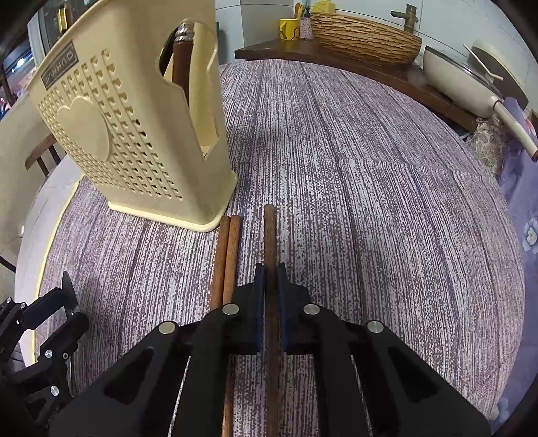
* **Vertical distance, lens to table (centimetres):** 12.8
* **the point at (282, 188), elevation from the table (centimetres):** 0.0
